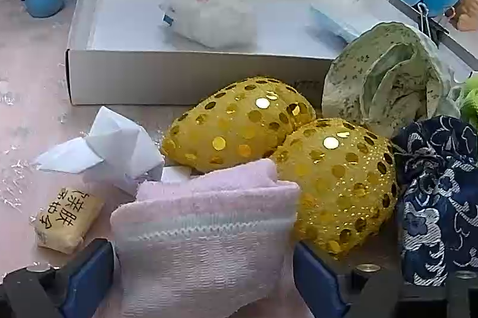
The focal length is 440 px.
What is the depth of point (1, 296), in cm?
8.4
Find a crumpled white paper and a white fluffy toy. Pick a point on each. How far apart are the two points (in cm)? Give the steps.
Crumpled white paper: at (109, 150), depth ≈ 17.3 cm
White fluffy toy: at (210, 10), depth ≈ 30.7 cm
Offset across the image ≈ 10.5 cm
Depth offset = 30.7 − 17.3 = 13.4 cm
Total distance = √(offset across the image² + depth offset²) = √(10.5² + 13.4²) = 17.0 cm
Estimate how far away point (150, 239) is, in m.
0.127
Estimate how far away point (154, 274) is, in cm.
12.8
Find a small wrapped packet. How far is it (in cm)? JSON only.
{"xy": [67, 221], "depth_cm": 16.5}
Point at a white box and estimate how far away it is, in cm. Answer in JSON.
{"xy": [186, 76], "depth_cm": 24.2}
